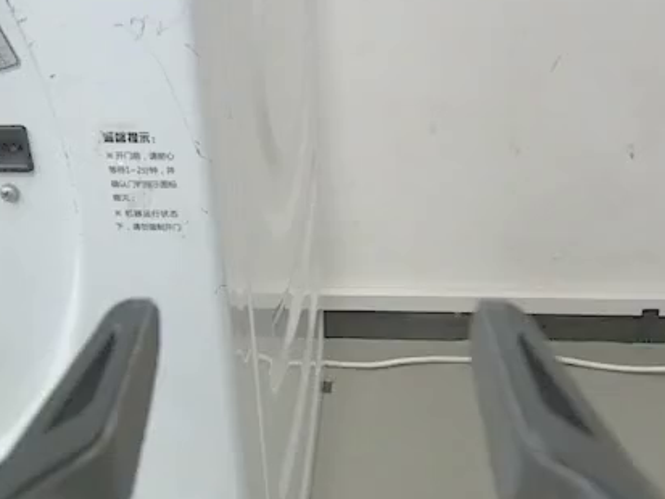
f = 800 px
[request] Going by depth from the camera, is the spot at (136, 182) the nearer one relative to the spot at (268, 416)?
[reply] yes
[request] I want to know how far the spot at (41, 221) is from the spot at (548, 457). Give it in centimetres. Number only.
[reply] 32.5
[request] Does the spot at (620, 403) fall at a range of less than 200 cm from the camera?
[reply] yes
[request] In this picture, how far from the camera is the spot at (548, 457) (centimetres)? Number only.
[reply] 8.6
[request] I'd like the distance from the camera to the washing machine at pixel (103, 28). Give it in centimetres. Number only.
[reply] 30.1
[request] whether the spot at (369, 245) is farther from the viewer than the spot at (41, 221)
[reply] yes
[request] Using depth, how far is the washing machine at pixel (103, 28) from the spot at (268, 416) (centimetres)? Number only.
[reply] 25.7
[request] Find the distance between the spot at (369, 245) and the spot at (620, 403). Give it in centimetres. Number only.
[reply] 33.6
